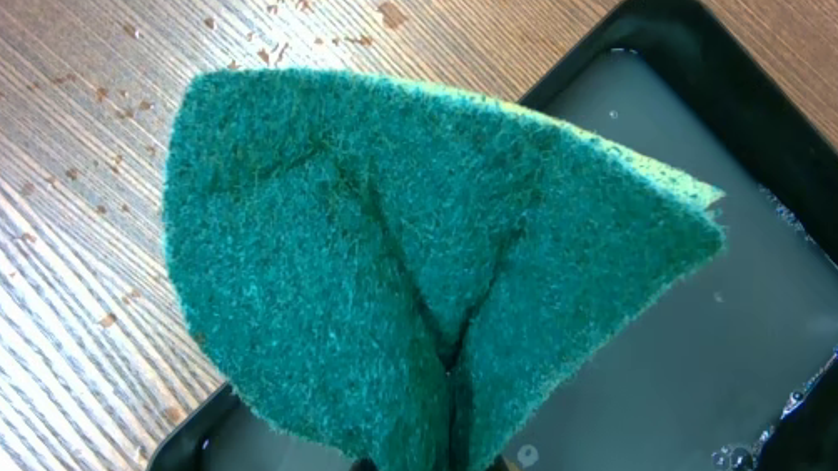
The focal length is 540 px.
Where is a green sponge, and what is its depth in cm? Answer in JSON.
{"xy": [419, 236], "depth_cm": 7.7}
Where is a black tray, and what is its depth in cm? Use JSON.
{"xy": [660, 24], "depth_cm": 21.2}
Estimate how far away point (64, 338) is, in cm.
21.3
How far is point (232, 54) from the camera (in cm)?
22.5
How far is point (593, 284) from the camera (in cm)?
6.9
